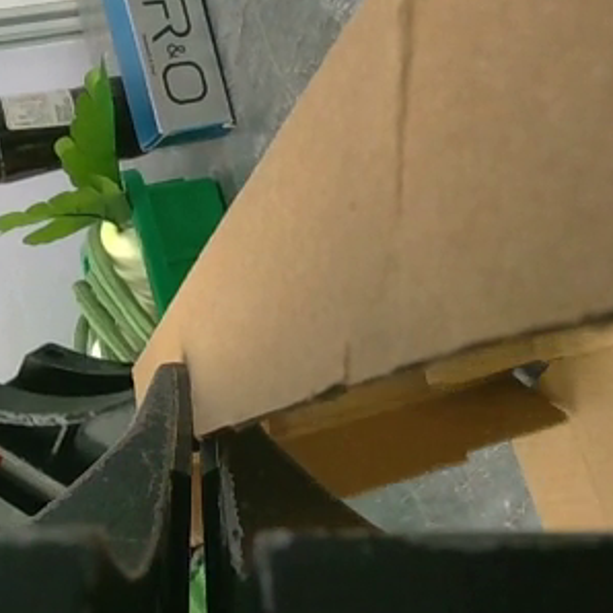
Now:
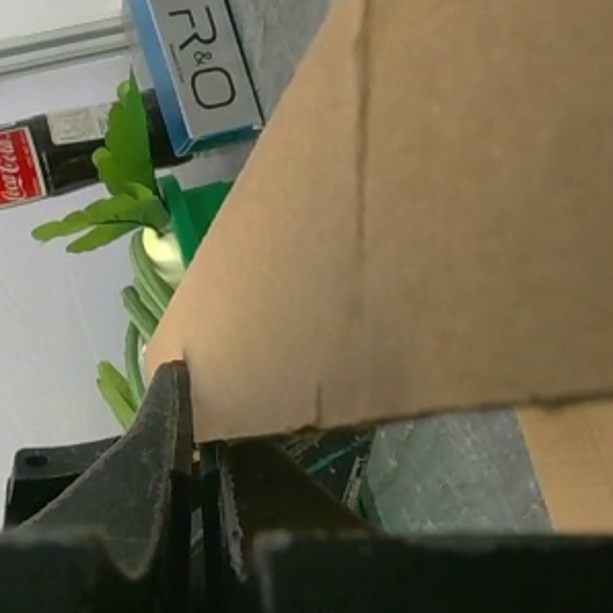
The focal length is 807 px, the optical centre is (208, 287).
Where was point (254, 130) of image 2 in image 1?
[223, 128]
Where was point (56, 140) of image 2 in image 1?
[10, 125]
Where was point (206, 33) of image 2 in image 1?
[180, 26]
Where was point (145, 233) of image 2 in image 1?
[103, 227]
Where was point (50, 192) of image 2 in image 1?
[1, 178]
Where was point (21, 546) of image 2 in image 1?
on the gripper
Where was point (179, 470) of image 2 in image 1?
on the gripper
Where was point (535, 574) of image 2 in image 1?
on the gripper
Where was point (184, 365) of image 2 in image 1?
on the gripper
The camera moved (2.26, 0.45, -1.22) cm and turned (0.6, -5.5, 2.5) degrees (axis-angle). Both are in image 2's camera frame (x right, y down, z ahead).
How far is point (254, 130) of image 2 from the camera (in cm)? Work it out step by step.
Match in image 1: (223, 128)
Lens distortion: small
Without the rotation = (223, 128) rotated by (-0.6, 5.5, -2.5) degrees = (294, 134)
Disparity in x = 294 - 254 = 40 px
Pixels from centre = 294 - 208 = 86 px
Depth = (focal length * move right - pixels from centre * move ahead) / disparity = (807 * 2.26 - 86 * (-1.22)) / 40 = (1823.82 - (-104.92)) / 40 = 1928.74 / 40 = 48.2 cm
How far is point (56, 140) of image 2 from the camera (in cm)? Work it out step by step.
Match in image 1: (10, 125)
Lens distortion: small
Without the rotation = (10, 125) rotated by (-0.6, 5.5, -2.5) degrees = (84, 144)
Disparity in x = 84 - 56 = 28 px
Pixels from centre = 84 - 208 = -124 px
Depth = (focal length * move right - pixels from centre * move ahead) / disparity = (807 * 2.26 - (-124) * (-1.22)) / 28 = (1823.82 - 151.28) / 28 = 1672.54 / 28 = 59.7 cm
